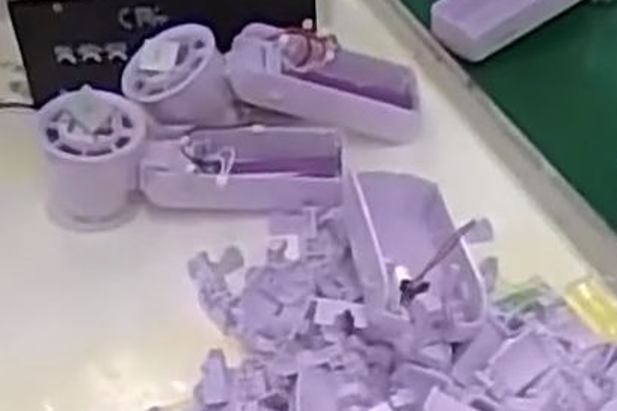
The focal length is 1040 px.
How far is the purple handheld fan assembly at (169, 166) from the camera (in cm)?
57.0
